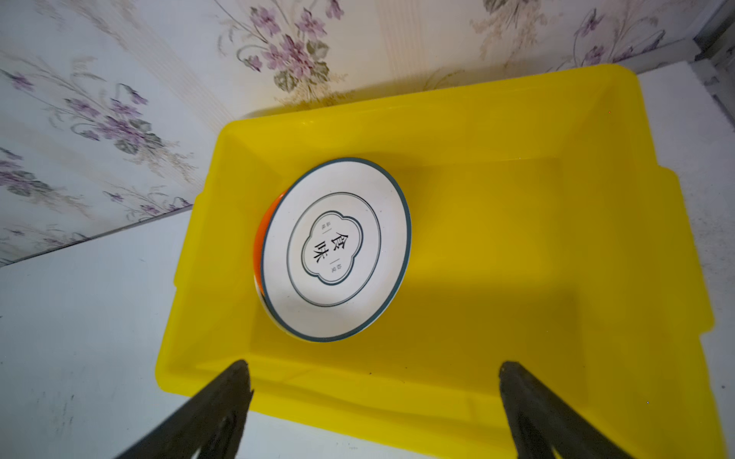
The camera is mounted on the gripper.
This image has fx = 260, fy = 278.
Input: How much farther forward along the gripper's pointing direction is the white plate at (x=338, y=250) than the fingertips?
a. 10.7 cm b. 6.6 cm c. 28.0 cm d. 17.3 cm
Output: d. 17.3 cm
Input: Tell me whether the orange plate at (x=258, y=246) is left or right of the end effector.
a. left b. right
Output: a. left
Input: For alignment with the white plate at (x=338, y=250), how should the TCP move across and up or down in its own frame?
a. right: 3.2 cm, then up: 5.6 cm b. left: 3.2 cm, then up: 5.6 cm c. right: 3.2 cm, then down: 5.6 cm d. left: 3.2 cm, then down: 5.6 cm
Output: d. left: 3.2 cm, then down: 5.6 cm
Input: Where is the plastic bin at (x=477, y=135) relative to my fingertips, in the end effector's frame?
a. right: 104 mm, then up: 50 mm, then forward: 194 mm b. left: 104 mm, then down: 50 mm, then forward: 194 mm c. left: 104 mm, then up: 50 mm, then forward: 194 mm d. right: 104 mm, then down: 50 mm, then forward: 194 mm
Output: a. right: 104 mm, then up: 50 mm, then forward: 194 mm
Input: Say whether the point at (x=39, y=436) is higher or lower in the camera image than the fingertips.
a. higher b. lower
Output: b. lower
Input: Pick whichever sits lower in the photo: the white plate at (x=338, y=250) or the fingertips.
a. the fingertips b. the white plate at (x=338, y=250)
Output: a. the fingertips
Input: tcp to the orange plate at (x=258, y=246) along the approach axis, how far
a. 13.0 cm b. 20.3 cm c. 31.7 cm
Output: b. 20.3 cm
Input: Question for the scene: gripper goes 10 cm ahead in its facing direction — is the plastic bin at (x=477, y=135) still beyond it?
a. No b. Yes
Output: b. Yes
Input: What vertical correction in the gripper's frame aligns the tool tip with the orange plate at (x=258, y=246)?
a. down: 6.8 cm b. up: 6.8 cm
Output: a. down: 6.8 cm
